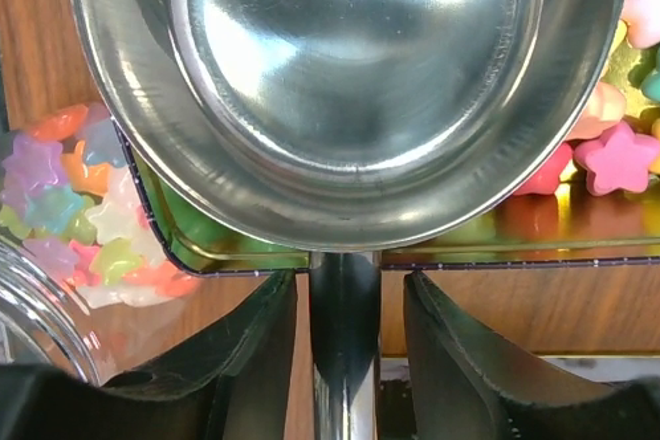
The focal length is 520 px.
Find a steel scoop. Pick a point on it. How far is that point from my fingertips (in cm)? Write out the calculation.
Where the fingertips would meet: at (348, 280), depth ≈ 14.9 cm
Steel scoop: at (343, 51), depth ≈ 12.7 cm
Forward = object depth − fingertip depth = 12.7 − 14.9 = -2.2 cm
Right of the fingertips ≈ -0.1 cm
Down from the fingertips ≈ -5.8 cm
Distance = √(forward² + right² + down²) = √((-2.2)² + (-0.1)² + (-5.8)²) = 6.2 cm
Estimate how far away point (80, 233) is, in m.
0.19
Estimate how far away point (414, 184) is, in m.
0.13
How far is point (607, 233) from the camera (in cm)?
15.0
